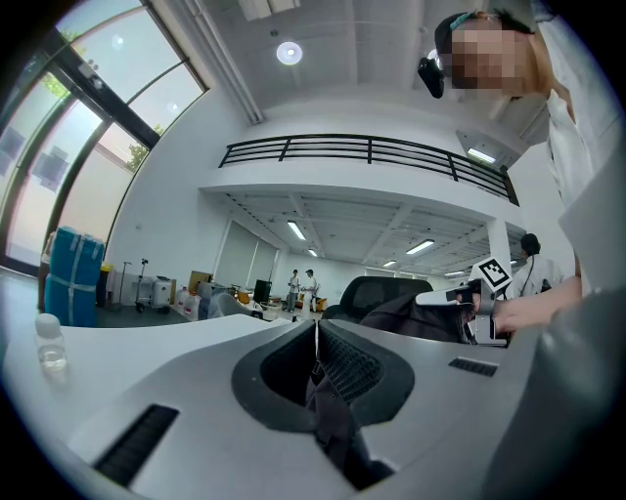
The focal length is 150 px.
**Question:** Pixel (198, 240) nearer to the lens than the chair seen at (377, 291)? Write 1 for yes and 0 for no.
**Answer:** 0

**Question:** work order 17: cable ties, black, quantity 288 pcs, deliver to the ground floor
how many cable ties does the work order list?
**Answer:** it lists 288 pcs.

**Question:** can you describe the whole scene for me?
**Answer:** it's a wide fisheye view of a bright, high-ceilinged indoor space with white walls, tall windows on the left and a black-railed balcony above. a person with a blurred face leans in on the right near a black-and-white square marker, and there's a dark chair back beyond the pale surface in front. a small clear bottle with a white cap sits on the left, with a big blue object behind it and a few people further back.

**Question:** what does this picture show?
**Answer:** a fisheye shot from a gripper in a large white workspace, with a person leaning in on the right and other people in the background.

